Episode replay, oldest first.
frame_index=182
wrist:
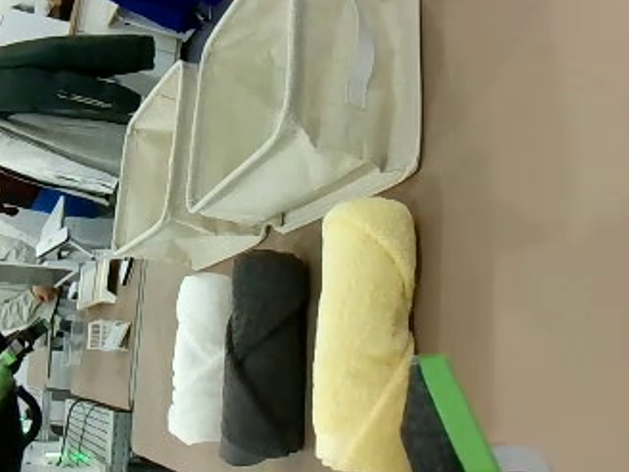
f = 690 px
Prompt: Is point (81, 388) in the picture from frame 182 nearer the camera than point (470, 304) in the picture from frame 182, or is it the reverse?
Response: point (470, 304) in the picture from frame 182

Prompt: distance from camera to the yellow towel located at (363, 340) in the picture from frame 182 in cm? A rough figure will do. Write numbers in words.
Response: fifty-two centimetres

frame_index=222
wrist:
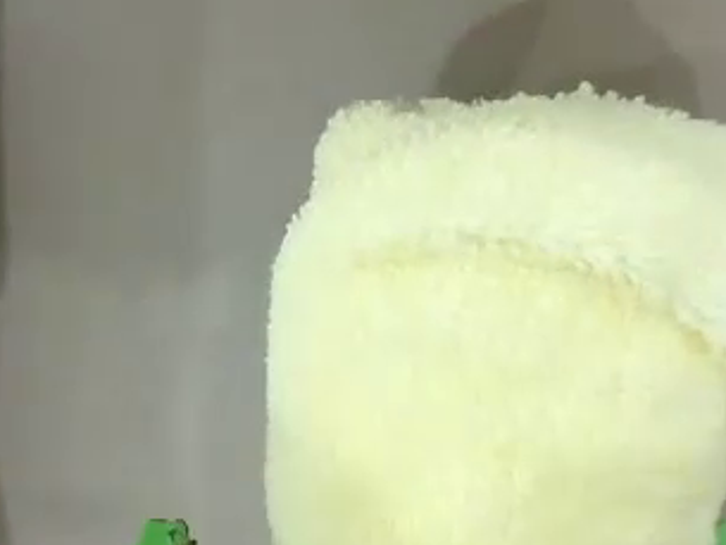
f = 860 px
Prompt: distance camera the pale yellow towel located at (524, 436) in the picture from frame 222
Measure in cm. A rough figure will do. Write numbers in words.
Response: ten centimetres

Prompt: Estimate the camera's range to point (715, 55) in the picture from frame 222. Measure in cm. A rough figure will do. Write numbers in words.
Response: fourteen centimetres

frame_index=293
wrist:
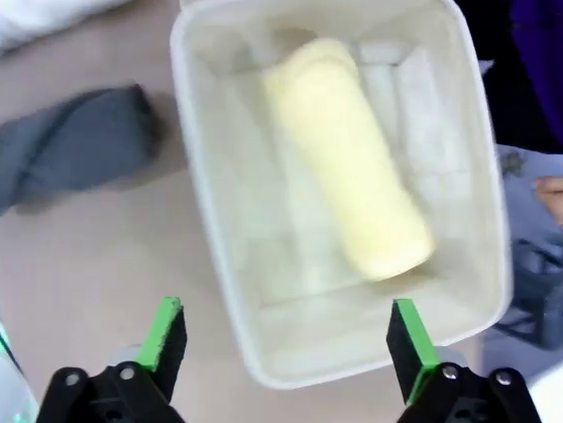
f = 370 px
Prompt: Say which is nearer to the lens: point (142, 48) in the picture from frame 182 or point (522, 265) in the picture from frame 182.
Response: point (522, 265) in the picture from frame 182

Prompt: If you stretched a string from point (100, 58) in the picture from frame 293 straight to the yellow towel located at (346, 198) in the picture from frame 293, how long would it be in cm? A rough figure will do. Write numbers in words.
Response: twenty-eight centimetres

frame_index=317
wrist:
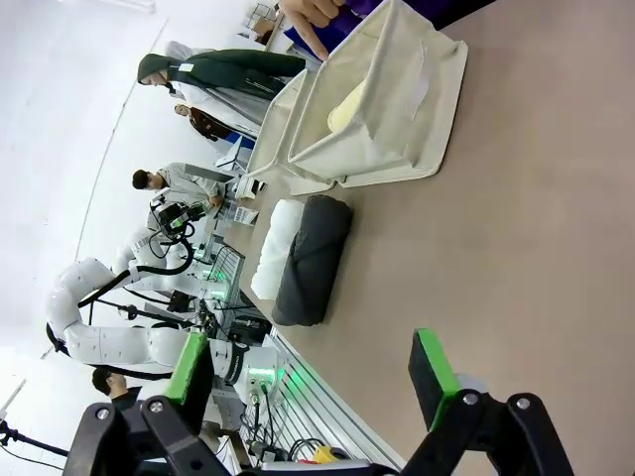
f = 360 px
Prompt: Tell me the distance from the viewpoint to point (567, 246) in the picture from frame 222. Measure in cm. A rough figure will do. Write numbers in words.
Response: nine centimetres

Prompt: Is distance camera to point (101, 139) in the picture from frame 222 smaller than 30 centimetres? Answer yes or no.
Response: yes

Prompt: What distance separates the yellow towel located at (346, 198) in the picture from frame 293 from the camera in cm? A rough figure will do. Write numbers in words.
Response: thirty centimetres

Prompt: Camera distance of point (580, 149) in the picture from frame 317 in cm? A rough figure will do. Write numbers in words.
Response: twenty-five centimetres

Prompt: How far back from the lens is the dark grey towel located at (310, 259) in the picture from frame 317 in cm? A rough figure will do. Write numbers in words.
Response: fifty-six centimetres

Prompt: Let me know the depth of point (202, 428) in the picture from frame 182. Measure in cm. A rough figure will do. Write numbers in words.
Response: eighty centimetres

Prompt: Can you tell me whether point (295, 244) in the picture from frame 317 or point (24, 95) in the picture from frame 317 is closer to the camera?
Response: point (295, 244) in the picture from frame 317

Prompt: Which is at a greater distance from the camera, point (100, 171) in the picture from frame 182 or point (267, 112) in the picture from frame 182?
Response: point (100, 171) in the picture from frame 182

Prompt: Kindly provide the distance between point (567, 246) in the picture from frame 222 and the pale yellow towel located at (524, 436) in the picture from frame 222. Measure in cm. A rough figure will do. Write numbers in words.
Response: two centimetres

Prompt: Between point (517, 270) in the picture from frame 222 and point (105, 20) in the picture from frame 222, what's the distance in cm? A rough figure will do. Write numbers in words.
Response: thirteen centimetres

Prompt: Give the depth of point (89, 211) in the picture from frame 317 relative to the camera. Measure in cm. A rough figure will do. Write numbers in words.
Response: four hundred fifty-one centimetres

